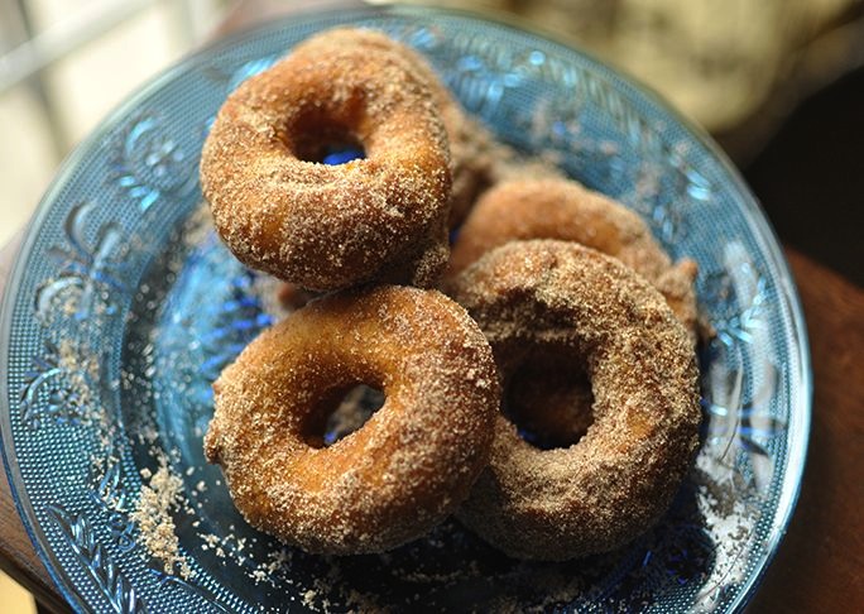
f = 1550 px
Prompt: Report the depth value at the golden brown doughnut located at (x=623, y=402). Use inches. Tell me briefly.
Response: Somewhere near 15.8 inches.

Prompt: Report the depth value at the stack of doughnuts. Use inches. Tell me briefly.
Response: Somewhere near 15.4 inches.

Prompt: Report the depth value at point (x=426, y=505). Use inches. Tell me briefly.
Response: Somewhere near 15.0 inches.

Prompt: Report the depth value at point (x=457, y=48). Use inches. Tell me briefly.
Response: Somewhere near 20.1 inches.

